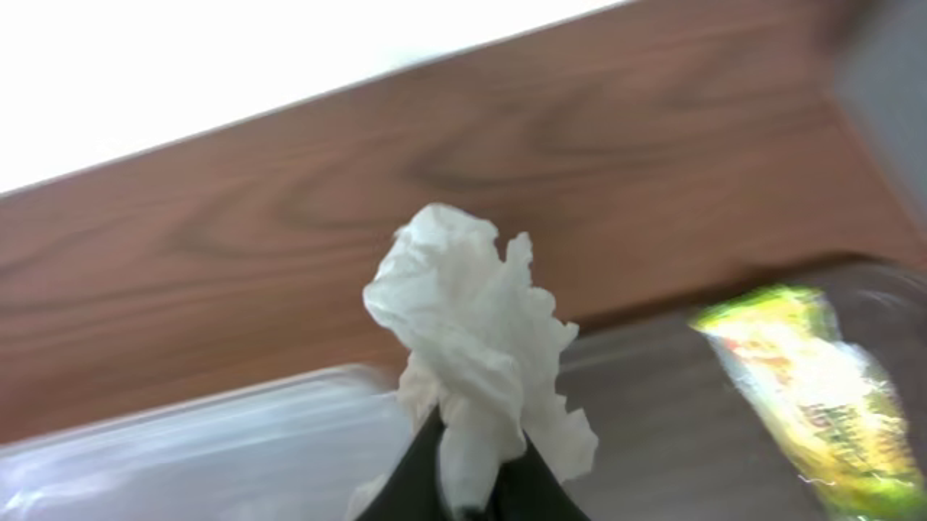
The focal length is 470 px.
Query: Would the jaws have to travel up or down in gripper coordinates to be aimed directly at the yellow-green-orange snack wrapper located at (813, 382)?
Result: For pointing at the yellow-green-orange snack wrapper located at (813, 382), the required vertical shift in the gripper frame is down.
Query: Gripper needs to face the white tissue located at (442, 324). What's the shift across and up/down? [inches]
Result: I'd say 0.1 in to the left and 0.9 in up.
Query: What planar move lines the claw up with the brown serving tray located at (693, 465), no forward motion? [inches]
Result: Shift it 5.1 in to the right and 5.9 in down.
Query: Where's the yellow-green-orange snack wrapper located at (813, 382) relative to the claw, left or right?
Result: Should be right.
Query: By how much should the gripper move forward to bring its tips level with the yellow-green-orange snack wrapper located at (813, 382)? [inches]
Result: About 5.1 in along the axis.
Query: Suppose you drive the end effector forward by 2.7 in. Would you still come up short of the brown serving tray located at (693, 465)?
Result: Yes.
